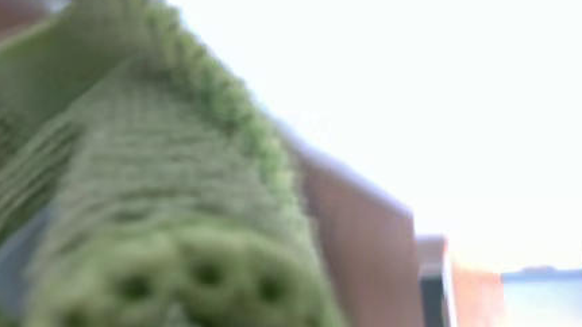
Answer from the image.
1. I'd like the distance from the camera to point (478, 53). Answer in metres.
0.409 metres
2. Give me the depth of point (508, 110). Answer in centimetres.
51.4 centimetres
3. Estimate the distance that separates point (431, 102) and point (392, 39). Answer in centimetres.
12.9 centimetres
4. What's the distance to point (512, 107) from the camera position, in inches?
20.1 inches
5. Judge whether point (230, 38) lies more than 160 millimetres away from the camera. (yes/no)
yes
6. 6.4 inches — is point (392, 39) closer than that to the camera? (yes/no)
no
